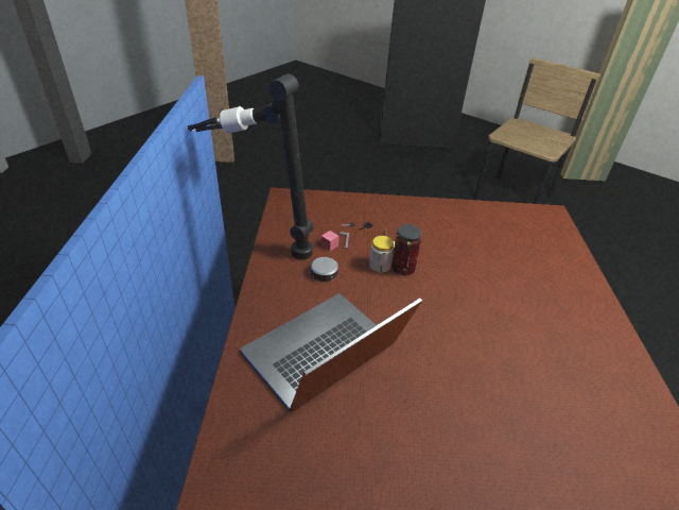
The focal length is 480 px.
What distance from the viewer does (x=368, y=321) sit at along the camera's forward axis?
52.60 inches

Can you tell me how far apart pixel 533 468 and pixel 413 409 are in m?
0.282

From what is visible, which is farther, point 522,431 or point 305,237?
point 305,237

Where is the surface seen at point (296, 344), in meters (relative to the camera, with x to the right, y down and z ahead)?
(-0.113, 0.236, 1.261)

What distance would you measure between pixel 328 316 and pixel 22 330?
2.458ft

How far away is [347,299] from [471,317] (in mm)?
364

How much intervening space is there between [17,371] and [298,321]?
2.261 feet

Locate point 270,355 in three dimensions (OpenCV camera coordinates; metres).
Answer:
(-0.179, 0.258, 1.230)

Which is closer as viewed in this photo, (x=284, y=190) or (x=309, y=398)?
(x=309, y=398)

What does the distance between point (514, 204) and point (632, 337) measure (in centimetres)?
68.0

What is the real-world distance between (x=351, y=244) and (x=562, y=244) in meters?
0.741

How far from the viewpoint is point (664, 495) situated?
1.009 m

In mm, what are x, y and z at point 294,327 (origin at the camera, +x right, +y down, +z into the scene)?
(-123, 199, 1306)

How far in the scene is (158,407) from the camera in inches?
54.90

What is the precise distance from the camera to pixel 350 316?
1.348 metres

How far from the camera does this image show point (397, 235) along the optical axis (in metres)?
1.447

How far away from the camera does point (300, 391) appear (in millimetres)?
1023

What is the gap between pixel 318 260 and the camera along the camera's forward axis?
4.892 feet

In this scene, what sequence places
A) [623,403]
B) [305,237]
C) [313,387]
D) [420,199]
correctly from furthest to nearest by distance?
[420,199] → [305,237] → [623,403] → [313,387]

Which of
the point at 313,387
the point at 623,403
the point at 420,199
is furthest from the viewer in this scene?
the point at 420,199

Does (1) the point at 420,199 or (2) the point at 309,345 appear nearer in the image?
(2) the point at 309,345

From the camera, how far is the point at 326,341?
1.272 meters

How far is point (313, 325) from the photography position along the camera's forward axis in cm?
131.5
